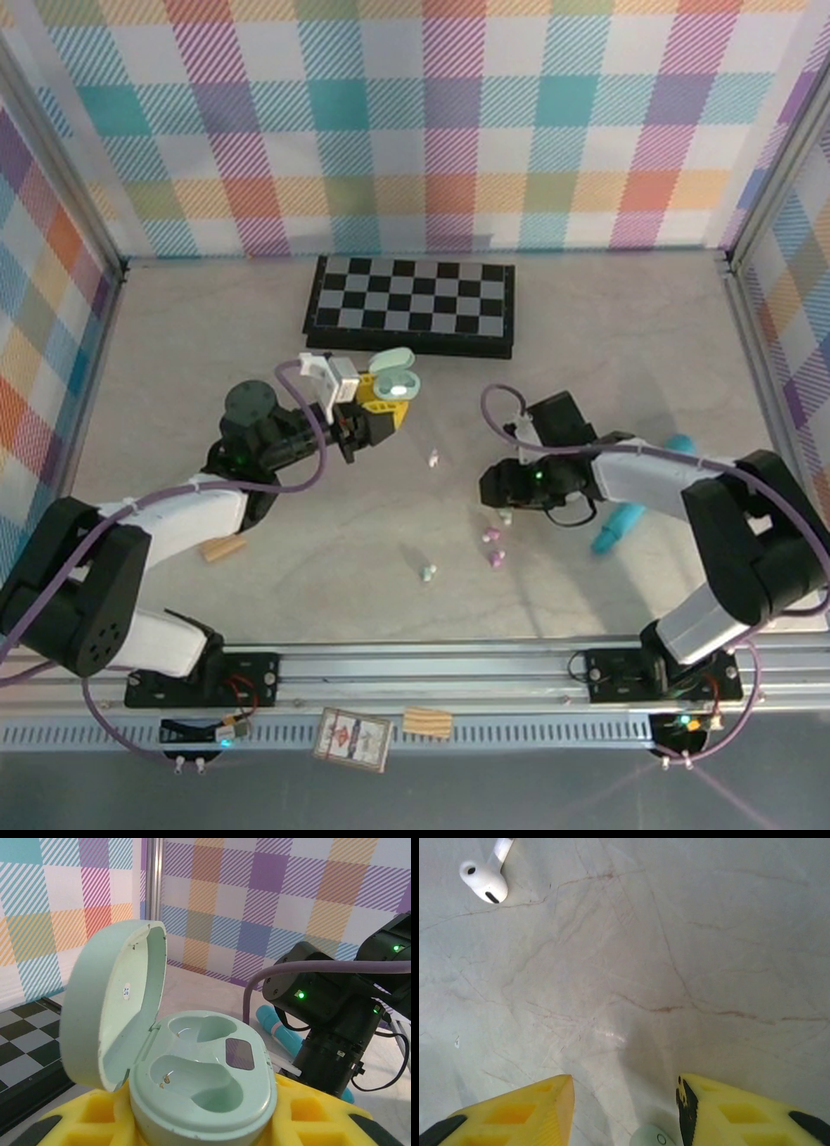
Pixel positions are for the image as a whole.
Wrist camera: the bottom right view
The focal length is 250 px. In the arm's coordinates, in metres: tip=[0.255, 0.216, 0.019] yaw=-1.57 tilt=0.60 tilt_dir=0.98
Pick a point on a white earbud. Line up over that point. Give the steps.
White earbud: at (484, 881)
Where the gripper would land: (638, 1076)
Offset right in the image ≈ -0.068 m
Offset up in the image ≈ 0.082 m
Image right, in the arm's axes = (cos(yaw), sin(yaw)) = (cos(-1.57), sin(-1.57)) = (0.001, -1.000)
Image up, in the arm's axes = (-sin(yaw), cos(yaw)) = (1.000, 0.001)
Move = offset right · image right + offset up · image up = -0.068 · (0.001, -1.000) + 0.082 · (1.000, 0.001) = (0.082, 0.068) m
New position = tip + move = (0.255, 0.216) + (0.082, 0.068) = (0.337, 0.284) m
Distance to move = √(0.082² + 0.068²) = 0.107 m
Lined up before the move (within 0.02 m)? 0.107 ≥ 0.02, so no
